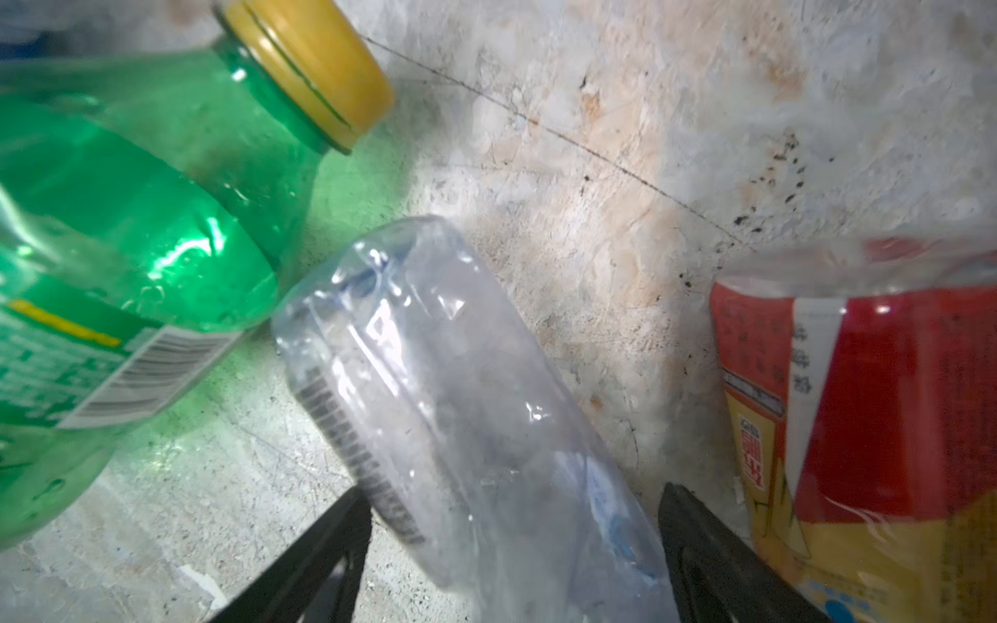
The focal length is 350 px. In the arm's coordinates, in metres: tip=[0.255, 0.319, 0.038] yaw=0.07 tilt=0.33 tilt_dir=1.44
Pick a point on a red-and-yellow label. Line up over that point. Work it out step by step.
Red-and-yellow label: at (863, 404)
Going straight down, the gripper lands at: (502, 445)
Gap right in the picture ≈ 0.076 m
Gap up in the picture ≈ 0.035 m
Picture right, in the arm's axes = (cos(yaw), sin(yaw)) = (cos(0.07), sin(0.07)) = (0.998, 0.070)
Picture up, in the arm's axes = (-sin(yaw), cos(yaw)) = (-0.070, 0.998)
Move = gap right · picture right + gap up · picture up = 0.076 · (0.998, 0.070) + 0.035 · (-0.070, 0.998) = (0.073, 0.040) m
Goal = tip + move = (0.255, 0.319) + (0.073, 0.040) = (0.328, 0.359) m
Distance to move = √(0.073² + 0.040²) = 0.083 m
Lined up before moving (within 0.02 m)? 0.083 ≥ 0.02, so no
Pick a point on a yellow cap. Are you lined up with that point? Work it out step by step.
Yellow cap: at (312, 68)
Going straight down, the gripper lands at: (502, 445)
Gap right in the picture ≈ -0.042 m
Gap up in the picture ≈ 0.099 m
Picture right, in the arm's axes = (cos(yaw), sin(yaw)) = (cos(0.07), sin(0.07)) = (0.998, 0.070)
Picture up, in the arm's axes = (-sin(yaw), cos(yaw)) = (-0.070, 0.998)
Move = gap right · picture right + gap up · picture up = -0.042 · (0.998, 0.070) + 0.099 · (-0.070, 0.998) = (-0.049, 0.096) m
Goal = tip + move = (0.255, 0.319) + (-0.049, 0.096) = (0.206, 0.415) m
Distance to move = √((-0.049)² + 0.096²) = 0.108 m
Lined up (within 0.02 m)? 0.108 ≥ 0.02, so no
